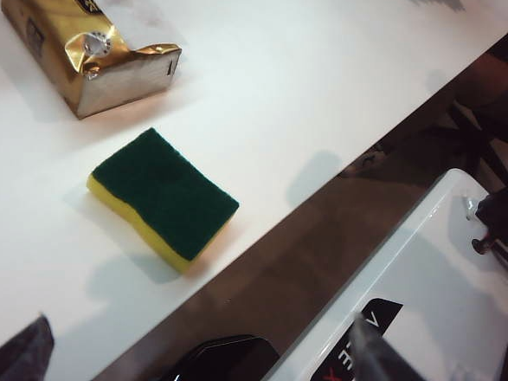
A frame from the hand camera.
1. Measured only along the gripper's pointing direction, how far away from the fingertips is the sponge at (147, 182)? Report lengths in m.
Around 0.203 m.
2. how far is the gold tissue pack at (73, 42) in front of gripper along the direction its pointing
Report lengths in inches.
Around 10.2 in.
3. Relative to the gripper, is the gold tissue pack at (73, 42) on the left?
Yes.
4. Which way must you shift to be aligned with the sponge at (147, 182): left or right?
Left.
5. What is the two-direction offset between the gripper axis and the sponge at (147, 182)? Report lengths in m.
Left 0.065 m, down 0.076 m.
